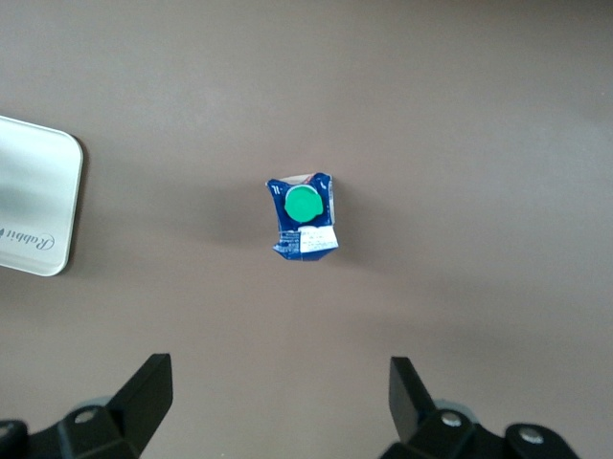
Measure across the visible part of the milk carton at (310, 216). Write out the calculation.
True span: about 5.1 cm
Opposite edges: (278, 220), (333, 214)
Span in the image = sqrt((333 - 278)^2 + (220 - 214)^2) = 55 px
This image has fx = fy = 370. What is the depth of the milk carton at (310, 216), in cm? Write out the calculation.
Depth = focal length * true span / span in the image = 370 * 5.1 / 55 = 34.3 cm
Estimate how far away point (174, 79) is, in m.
0.513
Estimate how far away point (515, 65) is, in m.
0.489
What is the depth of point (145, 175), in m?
0.536
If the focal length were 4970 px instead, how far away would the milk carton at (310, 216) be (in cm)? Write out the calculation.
Depth = focal length * true span / span in the image = 4970 * 5.1 / 55 = 460.9 cm
